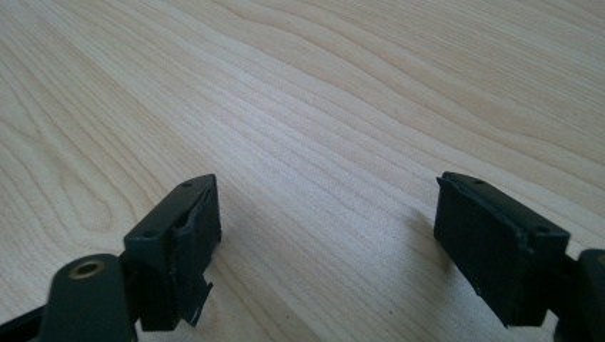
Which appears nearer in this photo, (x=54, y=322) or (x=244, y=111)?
(x=54, y=322)

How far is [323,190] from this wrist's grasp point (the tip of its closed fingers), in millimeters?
1

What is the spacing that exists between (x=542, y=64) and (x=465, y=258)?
12.1cm

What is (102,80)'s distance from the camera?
14.0cm

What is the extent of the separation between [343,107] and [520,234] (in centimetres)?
8.5

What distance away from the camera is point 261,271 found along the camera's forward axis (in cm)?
9.9

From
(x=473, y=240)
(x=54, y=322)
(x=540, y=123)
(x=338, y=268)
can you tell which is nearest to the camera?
(x=54, y=322)

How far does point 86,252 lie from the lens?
0.102m

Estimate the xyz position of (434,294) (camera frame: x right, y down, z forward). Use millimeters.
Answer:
(41, 39, 96)

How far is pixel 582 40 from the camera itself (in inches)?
5.96

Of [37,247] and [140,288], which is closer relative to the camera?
[140,288]

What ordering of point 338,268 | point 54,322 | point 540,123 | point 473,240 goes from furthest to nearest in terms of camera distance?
point 540,123, point 338,268, point 473,240, point 54,322

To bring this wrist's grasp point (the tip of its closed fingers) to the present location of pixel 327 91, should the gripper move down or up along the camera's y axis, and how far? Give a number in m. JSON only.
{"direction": "up", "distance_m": 0.041}

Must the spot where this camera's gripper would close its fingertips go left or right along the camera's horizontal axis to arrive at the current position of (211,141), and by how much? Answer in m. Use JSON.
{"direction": "left", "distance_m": 0.045}

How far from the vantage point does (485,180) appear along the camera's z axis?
0.115 m

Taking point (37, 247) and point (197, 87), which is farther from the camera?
point (197, 87)

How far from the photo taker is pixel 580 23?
0.158 m

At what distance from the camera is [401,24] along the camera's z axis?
0.159 m

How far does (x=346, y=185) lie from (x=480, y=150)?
0.056 m

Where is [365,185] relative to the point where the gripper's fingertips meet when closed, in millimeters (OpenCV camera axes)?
(15, -1, 2)

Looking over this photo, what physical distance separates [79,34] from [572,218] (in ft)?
0.753

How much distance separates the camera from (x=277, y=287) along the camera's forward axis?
0.097 metres

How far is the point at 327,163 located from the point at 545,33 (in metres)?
0.135

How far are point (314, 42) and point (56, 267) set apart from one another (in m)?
0.138

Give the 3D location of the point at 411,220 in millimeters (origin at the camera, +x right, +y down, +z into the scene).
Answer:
(38, 17, 108)

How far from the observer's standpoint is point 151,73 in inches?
5.59

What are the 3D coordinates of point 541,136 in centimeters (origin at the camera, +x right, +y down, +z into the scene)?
(9.7, -1.4, 12.5)
